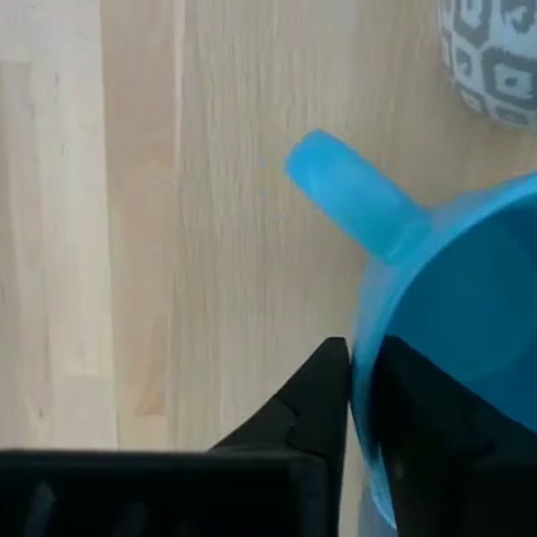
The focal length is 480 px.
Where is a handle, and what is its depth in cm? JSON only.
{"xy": [358, 196], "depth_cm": 9.6}
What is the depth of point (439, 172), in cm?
17.9
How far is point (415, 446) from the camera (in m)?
0.072
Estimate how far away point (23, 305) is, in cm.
34.1
